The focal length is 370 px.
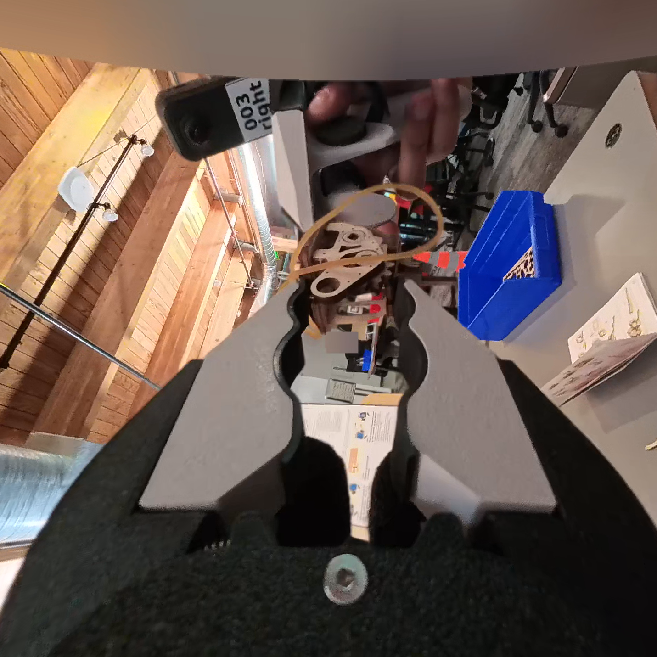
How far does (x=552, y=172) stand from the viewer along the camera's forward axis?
198.8 cm

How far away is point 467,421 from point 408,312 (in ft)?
0.147

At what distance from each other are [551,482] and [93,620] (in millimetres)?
72

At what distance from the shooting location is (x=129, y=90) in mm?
3065

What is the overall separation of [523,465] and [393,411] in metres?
0.901

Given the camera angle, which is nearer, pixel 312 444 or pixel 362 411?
pixel 312 444

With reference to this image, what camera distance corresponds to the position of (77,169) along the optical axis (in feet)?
8.598

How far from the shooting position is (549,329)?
2.124 ft

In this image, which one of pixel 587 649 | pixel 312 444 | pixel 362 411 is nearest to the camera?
pixel 587 649

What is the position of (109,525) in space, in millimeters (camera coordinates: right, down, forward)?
(-34, 32, 62)

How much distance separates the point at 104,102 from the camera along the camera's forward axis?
9.739 ft

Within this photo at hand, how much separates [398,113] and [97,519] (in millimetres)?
214

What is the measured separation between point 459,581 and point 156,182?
16.171ft

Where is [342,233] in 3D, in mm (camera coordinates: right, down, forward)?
(7, -38, 146)

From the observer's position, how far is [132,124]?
12.283 feet

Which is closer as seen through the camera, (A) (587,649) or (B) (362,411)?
(A) (587,649)

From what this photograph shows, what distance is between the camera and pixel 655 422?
0.389 meters

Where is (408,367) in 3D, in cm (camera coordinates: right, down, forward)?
(2.3, 1.1, 10.3)

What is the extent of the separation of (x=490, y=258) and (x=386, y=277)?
0.847m

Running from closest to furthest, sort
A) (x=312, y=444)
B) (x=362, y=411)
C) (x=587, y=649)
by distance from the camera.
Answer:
(x=587, y=649) < (x=312, y=444) < (x=362, y=411)

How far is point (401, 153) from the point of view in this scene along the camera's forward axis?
0.211 m

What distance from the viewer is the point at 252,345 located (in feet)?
0.329
